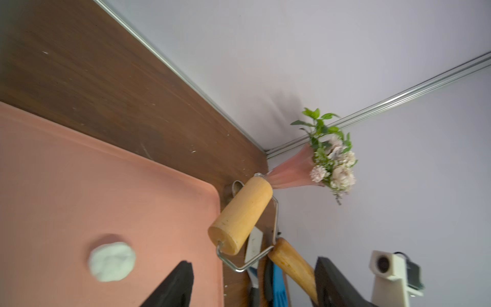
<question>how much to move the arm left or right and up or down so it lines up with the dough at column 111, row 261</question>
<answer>left: 164 mm, down: 110 mm</answer>
